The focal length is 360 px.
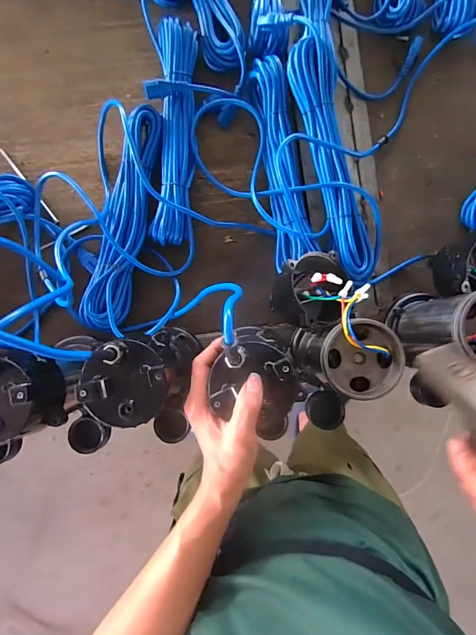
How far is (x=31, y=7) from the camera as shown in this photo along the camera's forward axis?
23.93 inches

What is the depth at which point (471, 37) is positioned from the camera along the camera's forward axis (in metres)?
0.598

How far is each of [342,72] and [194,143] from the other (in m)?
0.281

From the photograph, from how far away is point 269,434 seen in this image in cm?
52.7

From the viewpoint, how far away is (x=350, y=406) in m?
1.425

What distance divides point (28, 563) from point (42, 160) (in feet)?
4.726

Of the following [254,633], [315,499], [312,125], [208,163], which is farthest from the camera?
[208,163]

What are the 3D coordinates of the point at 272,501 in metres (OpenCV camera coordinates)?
(0.042, 0.222, 0.433)

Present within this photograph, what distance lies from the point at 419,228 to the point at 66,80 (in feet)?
2.118

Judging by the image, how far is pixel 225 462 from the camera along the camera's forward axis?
33.4 centimetres

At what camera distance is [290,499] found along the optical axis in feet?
1.433

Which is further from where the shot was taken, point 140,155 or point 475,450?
point 140,155

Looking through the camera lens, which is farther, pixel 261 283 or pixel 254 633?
pixel 261 283

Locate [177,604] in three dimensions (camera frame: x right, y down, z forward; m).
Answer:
(-0.055, 0.260, 0.325)

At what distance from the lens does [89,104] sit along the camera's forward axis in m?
0.609

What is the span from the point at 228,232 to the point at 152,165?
158 mm

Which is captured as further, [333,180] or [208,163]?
[208,163]

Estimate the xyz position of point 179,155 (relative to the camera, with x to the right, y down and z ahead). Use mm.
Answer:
(-91, -252, 558)

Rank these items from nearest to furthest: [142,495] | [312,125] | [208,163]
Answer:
[312,125]
[208,163]
[142,495]

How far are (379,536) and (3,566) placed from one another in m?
1.525

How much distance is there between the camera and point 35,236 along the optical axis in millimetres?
552

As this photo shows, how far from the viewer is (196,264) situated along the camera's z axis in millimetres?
595

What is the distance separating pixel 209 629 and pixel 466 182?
71.3 centimetres
